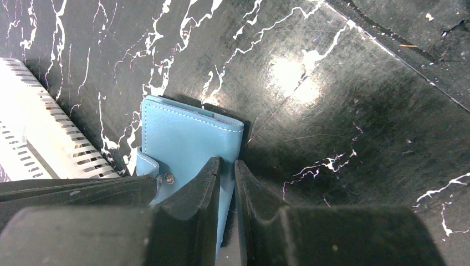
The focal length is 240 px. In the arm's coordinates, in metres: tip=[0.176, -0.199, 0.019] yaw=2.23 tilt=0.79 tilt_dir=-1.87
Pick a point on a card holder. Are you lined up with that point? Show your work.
Card holder: pixel (190, 135)
Going straight down, the gripper lands at: (226, 163)
Offset right in the picture ~ -0.024 m
Offset up in the picture ~ 0.016 m
Picture right, in the arm's axes = (cos(yaw), sin(yaw)) = (cos(2.23), sin(2.23)) = (-0.612, 0.790)
Picture up, in the arm's axes = (-sin(yaw), cos(yaw)) = (-0.790, -0.612)
Move = offset right * picture right + offset up * picture up = -0.024 * (-0.612, 0.790) + 0.016 * (-0.790, -0.612) = (0.002, -0.029) m
Goal = tip + move = (0.176, -0.199) + (0.002, -0.029) = (0.178, -0.228) m
Distance to move = sqrt(0.002**2 + (-0.029)**2) = 0.029 m
Lined up (within 0.02 m)? 0.029 >= 0.02, so no
